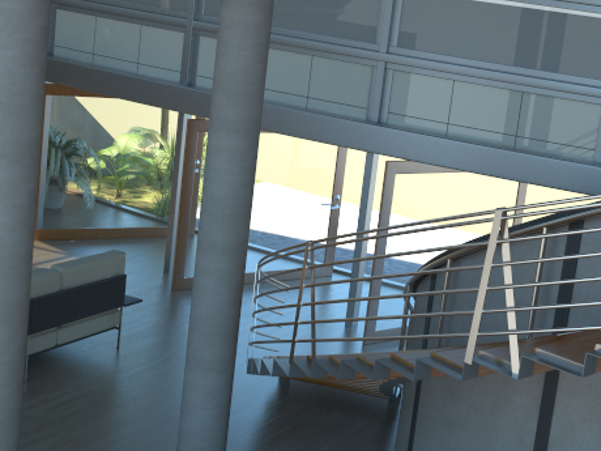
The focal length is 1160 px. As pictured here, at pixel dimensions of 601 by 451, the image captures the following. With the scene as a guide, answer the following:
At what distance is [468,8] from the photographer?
11.7 metres

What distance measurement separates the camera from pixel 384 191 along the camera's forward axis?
1189 cm

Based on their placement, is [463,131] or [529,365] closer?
[529,365]

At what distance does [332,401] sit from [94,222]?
5860mm

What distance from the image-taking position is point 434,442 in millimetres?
8338

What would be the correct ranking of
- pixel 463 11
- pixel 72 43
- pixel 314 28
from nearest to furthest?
pixel 463 11
pixel 314 28
pixel 72 43

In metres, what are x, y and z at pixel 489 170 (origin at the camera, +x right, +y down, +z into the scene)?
(1.90, -0.55, 11.57)

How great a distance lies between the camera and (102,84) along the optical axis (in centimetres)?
1413

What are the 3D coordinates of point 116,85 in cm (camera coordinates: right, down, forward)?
(-214, -165, 1398)

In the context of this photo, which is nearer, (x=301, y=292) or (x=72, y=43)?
(x=301, y=292)

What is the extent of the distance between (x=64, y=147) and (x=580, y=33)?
6.83m

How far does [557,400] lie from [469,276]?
3.99 ft

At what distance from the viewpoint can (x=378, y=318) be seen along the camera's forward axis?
20.9 feet

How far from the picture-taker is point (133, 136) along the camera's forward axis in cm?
1533

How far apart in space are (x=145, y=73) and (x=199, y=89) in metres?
1.09

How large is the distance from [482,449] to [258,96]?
3023 millimetres

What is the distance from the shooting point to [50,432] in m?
9.37

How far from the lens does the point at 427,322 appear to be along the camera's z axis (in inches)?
339

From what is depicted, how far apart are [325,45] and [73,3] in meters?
3.77

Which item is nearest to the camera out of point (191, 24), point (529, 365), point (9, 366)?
point (529, 365)

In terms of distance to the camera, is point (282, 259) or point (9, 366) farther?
point (282, 259)

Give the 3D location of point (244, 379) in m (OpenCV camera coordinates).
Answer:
(-0.50, 1.43, 10.90)

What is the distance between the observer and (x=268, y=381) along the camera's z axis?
35.8 ft
